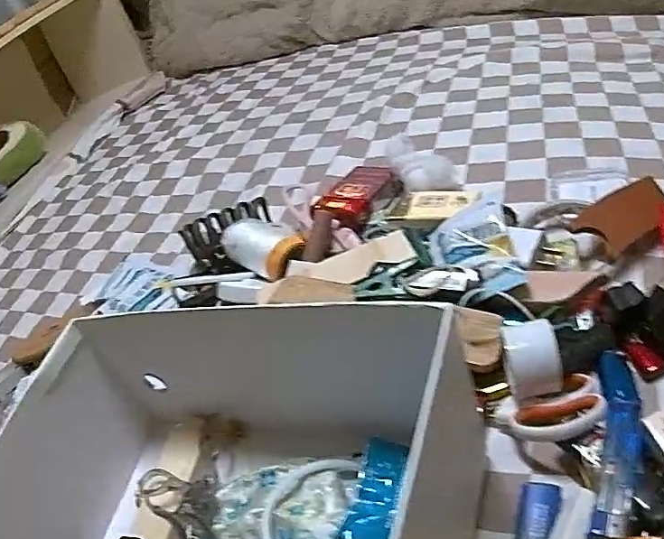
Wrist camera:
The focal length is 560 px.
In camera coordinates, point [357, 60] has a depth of 87.8 centimeters.
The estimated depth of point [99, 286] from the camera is 61.4 centimeters.
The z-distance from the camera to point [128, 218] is 72.5 centimeters.
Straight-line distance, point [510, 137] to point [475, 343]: 31.4 centimeters.
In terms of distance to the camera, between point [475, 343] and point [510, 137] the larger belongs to point [510, 137].
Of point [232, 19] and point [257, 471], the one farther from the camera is point [232, 19].
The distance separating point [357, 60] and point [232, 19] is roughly 33.4 centimeters.
